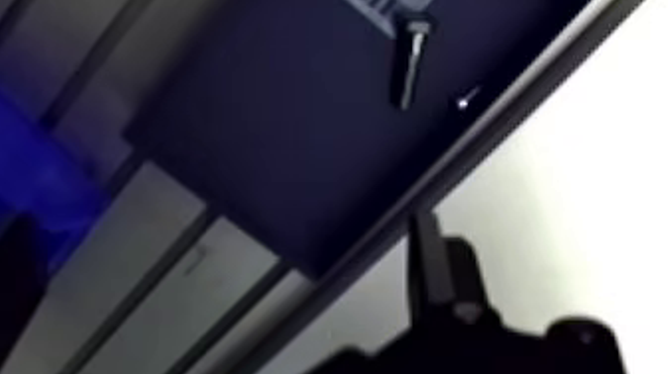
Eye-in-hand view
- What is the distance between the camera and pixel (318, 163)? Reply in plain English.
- The camera sees pixel (318, 163) at a depth of 385 millimetres.
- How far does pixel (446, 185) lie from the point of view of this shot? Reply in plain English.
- The distance between the camera and pixel (446, 185) comes out to 382 millimetres.
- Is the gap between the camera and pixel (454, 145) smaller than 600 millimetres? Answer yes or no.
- Yes.
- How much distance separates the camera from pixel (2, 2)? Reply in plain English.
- The image puts pixel (2, 2) at a depth of 360 millimetres.
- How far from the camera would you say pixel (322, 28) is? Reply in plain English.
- Looking through the camera, pixel (322, 28) is about 357 millimetres away.
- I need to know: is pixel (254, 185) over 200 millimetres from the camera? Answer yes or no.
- Yes.
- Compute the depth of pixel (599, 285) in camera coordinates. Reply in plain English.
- The z-distance from the camera to pixel (599, 285) is 405 millimetres.
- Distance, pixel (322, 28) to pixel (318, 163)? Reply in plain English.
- The Euclidean distance from pixel (322, 28) to pixel (318, 163) measures 69 millimetres.
